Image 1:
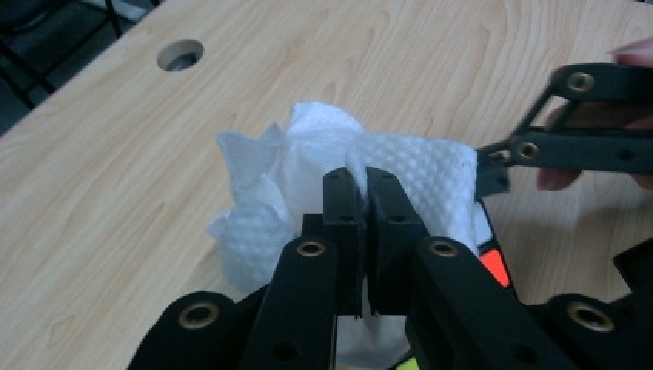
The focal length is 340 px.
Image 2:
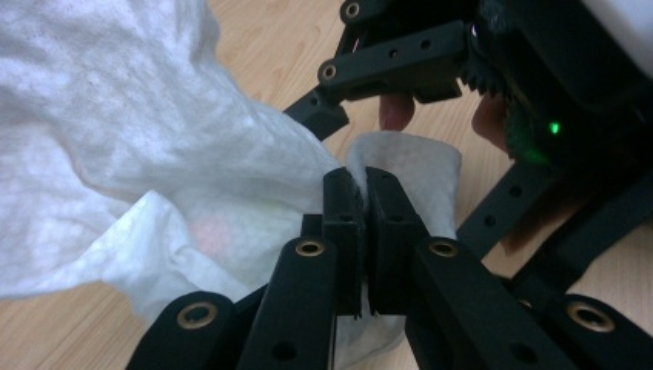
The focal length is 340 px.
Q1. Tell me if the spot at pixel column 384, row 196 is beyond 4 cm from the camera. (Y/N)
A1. Y

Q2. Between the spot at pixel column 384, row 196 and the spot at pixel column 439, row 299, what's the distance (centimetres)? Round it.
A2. 3

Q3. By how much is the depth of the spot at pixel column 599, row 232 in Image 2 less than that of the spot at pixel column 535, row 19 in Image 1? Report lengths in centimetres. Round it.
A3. 25

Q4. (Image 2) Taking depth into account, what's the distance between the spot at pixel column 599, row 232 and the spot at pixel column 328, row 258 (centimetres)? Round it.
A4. 6

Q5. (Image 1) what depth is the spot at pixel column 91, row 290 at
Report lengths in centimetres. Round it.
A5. 23

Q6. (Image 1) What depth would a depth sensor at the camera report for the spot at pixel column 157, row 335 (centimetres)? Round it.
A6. 5

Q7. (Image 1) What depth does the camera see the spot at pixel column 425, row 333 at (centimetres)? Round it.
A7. 7

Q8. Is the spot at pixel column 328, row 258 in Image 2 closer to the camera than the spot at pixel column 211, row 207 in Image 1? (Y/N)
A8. Y

